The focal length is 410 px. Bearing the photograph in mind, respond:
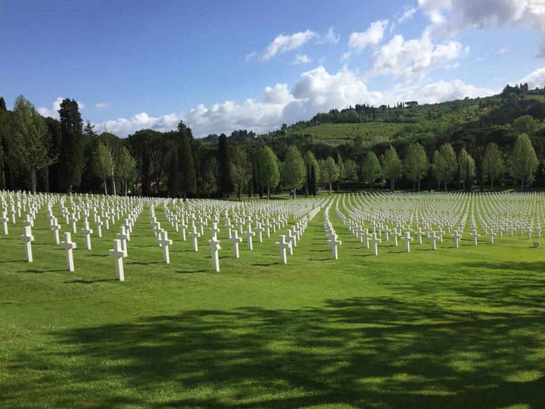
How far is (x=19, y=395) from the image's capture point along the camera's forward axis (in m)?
3.79

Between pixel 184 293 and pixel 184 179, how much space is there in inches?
2004

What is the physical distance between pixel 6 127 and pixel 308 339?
50098 millimetres

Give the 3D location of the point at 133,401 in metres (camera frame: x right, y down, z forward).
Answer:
(-1.28, 1.80, 3.74)

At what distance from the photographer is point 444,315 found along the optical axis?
695 cm

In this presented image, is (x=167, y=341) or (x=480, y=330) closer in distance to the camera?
(x=167, y=341)

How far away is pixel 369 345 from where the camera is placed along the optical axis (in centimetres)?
530

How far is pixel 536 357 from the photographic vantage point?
5.07m

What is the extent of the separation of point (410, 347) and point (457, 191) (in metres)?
81.9

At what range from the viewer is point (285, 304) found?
7145 mm

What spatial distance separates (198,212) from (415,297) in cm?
1668

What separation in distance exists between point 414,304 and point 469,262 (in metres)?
6.59

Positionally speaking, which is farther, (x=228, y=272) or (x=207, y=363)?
(x=228, y=272)

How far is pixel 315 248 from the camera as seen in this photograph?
15157 millimetres

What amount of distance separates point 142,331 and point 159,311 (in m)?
0.88

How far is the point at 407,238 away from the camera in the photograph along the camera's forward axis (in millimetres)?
15946

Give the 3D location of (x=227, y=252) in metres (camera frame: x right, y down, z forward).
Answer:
(-1.34, 1.41, 12.06)

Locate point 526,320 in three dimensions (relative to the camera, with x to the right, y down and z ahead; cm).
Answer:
(414, 190, 669)

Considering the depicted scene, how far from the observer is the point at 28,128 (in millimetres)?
41106

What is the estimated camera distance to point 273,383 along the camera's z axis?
13.7 ft

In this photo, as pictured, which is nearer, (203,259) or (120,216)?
(203,259)

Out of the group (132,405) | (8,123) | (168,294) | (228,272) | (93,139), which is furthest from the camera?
(93,139)

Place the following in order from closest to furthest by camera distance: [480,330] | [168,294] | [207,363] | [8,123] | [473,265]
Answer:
[207,363], [480,330], [168,294], [473,265], [8,123]
